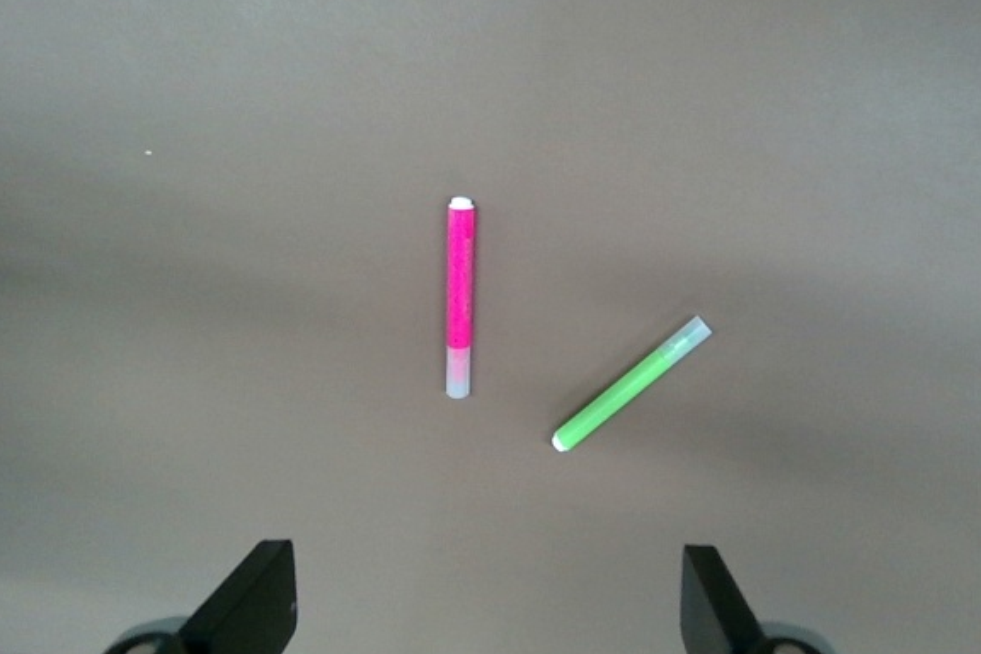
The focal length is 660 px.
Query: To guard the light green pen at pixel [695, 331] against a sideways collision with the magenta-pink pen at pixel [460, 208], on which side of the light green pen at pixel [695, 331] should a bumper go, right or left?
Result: Left
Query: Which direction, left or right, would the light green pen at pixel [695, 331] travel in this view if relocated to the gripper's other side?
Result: Left
